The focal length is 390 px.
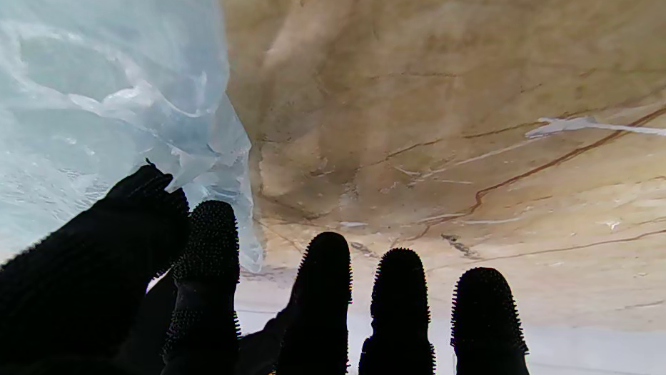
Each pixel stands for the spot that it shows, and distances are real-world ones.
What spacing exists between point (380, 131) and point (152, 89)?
0.06 metres

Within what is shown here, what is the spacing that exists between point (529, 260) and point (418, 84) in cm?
15.5

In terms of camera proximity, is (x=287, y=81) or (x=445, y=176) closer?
(x=287, y=81)

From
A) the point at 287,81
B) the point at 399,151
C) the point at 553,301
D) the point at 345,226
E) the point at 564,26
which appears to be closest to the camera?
the point at 564,26

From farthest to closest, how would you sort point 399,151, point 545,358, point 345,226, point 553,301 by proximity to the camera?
point 545,358
point 553,301
point 345,226
point 399,151

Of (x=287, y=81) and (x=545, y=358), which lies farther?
(x=545, y=358)

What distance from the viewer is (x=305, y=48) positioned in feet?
0.26

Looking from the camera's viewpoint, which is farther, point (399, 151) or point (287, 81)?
point (399, 151)

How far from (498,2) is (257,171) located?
9.3 cm

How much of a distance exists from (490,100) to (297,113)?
0.04 meters

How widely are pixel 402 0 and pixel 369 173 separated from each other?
0.07m

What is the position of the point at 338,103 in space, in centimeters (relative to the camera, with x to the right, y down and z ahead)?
(0.1, -1.9, 9.4)

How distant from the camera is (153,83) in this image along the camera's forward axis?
91 millimetres

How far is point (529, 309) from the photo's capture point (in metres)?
0.37

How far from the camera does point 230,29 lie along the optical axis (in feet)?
0.25

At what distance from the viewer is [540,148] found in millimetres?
103

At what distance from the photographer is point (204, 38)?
0.252 ft

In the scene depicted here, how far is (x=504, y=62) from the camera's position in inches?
3.02

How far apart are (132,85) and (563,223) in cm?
14.9

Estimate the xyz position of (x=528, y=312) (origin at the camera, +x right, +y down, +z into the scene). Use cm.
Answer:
(19.0, 12.3, 39.2)

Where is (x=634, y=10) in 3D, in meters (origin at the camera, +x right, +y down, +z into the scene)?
(0.044, -0.026, 0.064)

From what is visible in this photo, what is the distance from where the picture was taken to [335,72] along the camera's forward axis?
3.30 inches

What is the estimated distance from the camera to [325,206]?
16.4 centimetres
